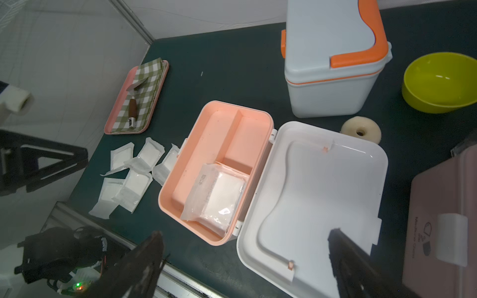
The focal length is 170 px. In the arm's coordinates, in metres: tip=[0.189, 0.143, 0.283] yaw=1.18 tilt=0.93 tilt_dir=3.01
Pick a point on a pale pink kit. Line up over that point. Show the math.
Pale pink kit: pixel (436, 198)
Where the gripper would land: (281, 233)
Gap right in the image ≈ 0.198 m
Gap up in the image ≈ 0.040 m
Image right, in the arm's axes = (cos(yaw), sin(yaw)) = (cos(1.18), sin(1.18)) = (0.381, 0.925)
Image up, in the arm's axes = (-sin(yaw), cos(yaw)) = (-0.925, 0.381)
Move = gap right × image right + gap up × image up = 0.198 × (0.381, 0.925) + 0.040 × (-0.925, 0.381) = (0.038, 0.198) m
New position = tip + move = (0.189, 0.143) + (0.038, 0.198) = (0.227, 0.341) m
Length of the move = √(0.038² + 0.198²) = 0.202 m
Lined up to begin with (within 0.02 m)? 0.202 ≥ 0.02, so no
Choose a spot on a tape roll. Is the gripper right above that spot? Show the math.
Tape roll: pixel (361, 131)
Where the gripper would land: (281, 233)
Gap right in the image ≈ 0.166 m
Gap up in the image ≈ 0.174 m
Image right, in the arm's axes = (cos(yaw), sin(yaw)) = (cos(1.18), sin(1.18)) = (0.381, 0.925)
Image up, in the arm's axes = (-sin(yaw), cos(yaw)) = (-0.925, 0.381)
Move = gap right × image right + gap up × image up = 0.166 × (0.381, 0.925) + 0.174 × (-0.925, 0.381) = (-0.098, 0.220) m
New position = tip + move = (0.189, 0.143) + (-0.098, 0.220) = (0.091, 0.363) m
Length of the move = √((-0.098)² + 0.220²) = 0.241 m
Lined up (within 0.02 m)? 0.241 ≥ 0.02, so no
